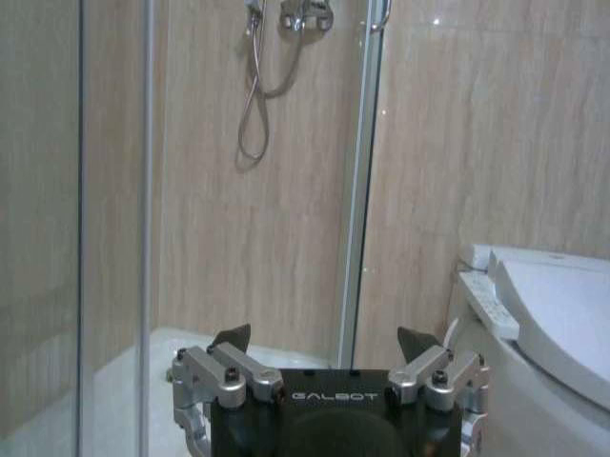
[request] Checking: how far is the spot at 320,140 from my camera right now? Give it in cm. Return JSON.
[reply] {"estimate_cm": 127.8}
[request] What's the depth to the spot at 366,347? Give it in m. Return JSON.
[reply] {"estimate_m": 1.325}
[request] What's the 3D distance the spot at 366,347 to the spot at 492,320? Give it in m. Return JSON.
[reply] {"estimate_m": 0.612}
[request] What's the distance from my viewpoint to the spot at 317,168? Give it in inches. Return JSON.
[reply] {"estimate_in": 50.6}
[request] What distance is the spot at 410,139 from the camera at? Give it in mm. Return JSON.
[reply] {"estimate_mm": 1252}
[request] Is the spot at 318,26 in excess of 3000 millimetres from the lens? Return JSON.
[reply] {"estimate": false}
